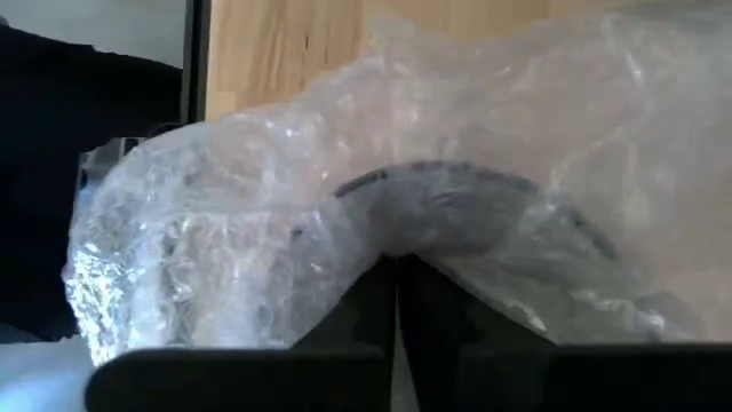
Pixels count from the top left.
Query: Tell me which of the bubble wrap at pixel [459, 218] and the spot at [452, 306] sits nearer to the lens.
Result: spot at [452, 306]
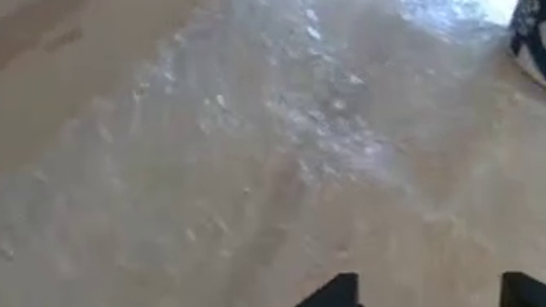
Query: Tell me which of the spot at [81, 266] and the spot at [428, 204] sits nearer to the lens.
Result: spot at [81, 266]
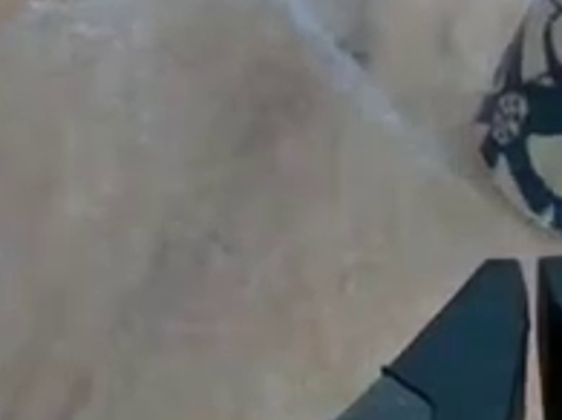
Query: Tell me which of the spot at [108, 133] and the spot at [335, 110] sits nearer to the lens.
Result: spot at [108, 133]
